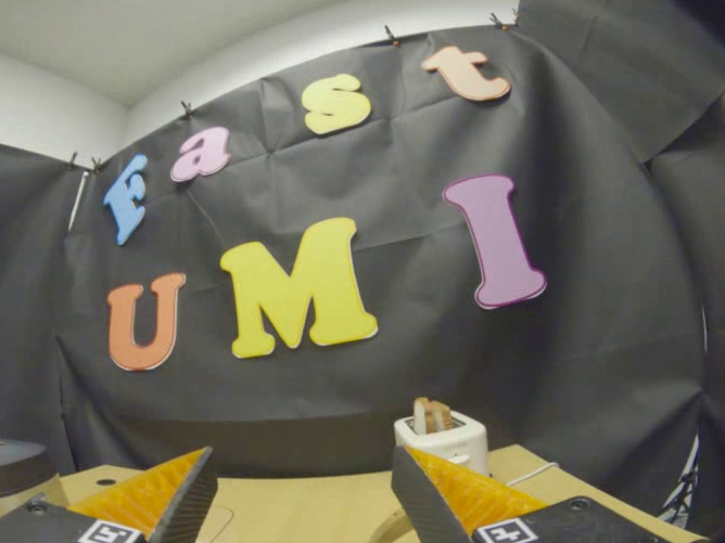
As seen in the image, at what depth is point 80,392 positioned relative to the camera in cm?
81.8

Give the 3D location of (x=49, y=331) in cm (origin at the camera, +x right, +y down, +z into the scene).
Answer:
(-108.1, 19.3, 87.2)

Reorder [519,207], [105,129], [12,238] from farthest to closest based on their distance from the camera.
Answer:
[105,129] > [12,238] > [519,207]

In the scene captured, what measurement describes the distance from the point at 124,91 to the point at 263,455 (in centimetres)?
323.6

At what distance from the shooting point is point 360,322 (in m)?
0.71

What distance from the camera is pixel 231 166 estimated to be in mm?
975

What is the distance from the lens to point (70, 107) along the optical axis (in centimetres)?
161.5

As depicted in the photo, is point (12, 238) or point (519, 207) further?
point (12, 238)

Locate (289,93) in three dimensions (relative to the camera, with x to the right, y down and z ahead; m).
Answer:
(-0.203, -0.676, 1.029)

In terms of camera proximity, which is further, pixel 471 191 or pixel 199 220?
pixel 199 220

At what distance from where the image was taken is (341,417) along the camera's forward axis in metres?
0.67

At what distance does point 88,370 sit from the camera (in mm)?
817

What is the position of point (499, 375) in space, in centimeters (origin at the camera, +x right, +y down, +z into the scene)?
(28.1, 21.8, 64.4)

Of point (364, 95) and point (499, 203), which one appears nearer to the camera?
point (499, 203)

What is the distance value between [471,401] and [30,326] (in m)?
1.36

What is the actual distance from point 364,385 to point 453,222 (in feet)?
1.35

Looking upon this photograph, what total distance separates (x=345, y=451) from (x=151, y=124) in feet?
8.73

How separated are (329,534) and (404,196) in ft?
2.47

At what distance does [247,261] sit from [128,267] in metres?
0.47

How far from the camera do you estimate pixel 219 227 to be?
2.953 feet

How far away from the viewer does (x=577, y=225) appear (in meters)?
0.68

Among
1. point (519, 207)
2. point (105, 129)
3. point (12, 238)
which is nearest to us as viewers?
point (519, 207)

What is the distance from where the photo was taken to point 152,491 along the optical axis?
0.08 metres
